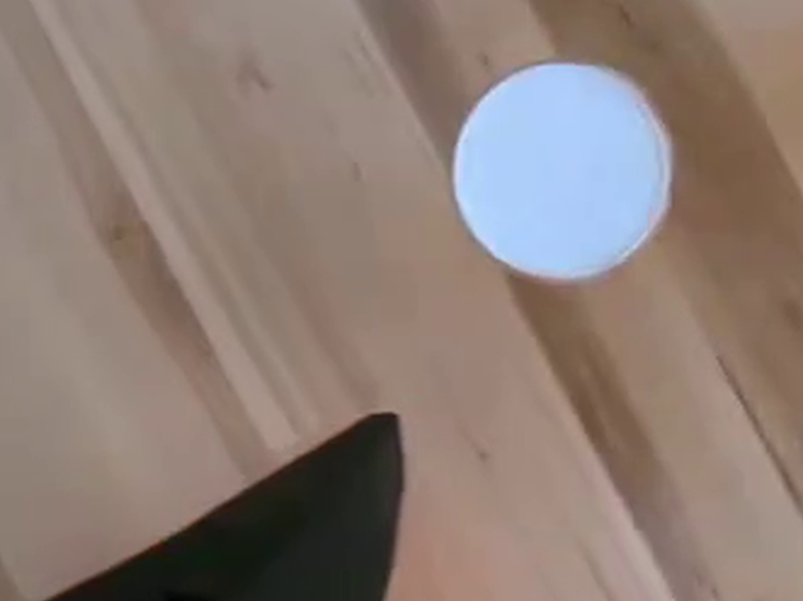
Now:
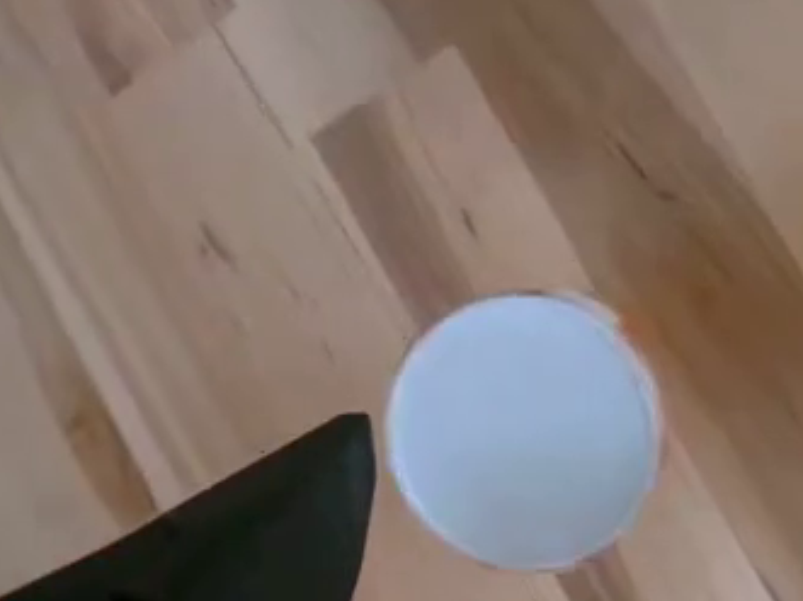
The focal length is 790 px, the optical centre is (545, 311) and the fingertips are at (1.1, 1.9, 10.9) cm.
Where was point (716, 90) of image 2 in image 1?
out of view
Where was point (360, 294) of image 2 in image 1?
[388, 122]
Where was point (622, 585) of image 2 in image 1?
[602, 364]
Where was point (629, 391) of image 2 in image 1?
[649, 144]
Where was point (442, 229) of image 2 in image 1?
[462, 69]
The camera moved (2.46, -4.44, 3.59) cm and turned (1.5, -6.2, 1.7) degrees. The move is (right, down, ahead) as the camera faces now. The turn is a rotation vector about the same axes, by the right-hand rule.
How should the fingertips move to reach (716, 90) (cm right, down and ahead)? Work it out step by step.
In image 1: out of view, so can't triangulate
Depth ≈ 18.5 cm
Right of the camera = (x − centre x) × depth / focal length = (716 − 545) × 18.5 / 790 = 4.0 cm
Down from the camera = (y − centre y) × depth / focal length = (90 − 311) × 18.5 / 790 = -5.2 cm
From the fingertips = (right, down, depth) − fingertips = (4.0, -5.2, 18.5) − (1.1, 1.9, 10.9) = (2.9, -7.1, 7.6) cm
Is that point where the fingertips would close? no
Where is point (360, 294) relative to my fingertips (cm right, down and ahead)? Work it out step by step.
In image 1: (388, 122)
Lens distortion: small
Without the rotation = (388, 122) rotated by (-1.5, 6.2, -1.7) degrees = (471, 150)
Shift in y = 150 − 294 = -144 px
Pixels from centre = 150 − 311 = -161 px
Depth = (focal length × move down − pixels from centre × move ahead) / shift = (790 × (-4.44) − (-161) × 3.59) / (-144) = (-3507.6 − (-577.99)) / (-144) = -2929.61 / (-144) = 20.3 cm
Right of the camera = (x − centre x) × depth / focal length = (360 − 545) × 20.3 / 790 = -4.8 cm
Down from the camera = (y − centre y) × depth / focal length = (294 − 311) × 20.3 / 790 = -0.4 cm
From the fingertips = (right, down, depth) − fingertips = (-4.8, -0.4, 20.3) − (1.1, 1.9, 10.9) = (-5.9, -2.3, 9.4) cm
Is that point where the fingertips would close? no
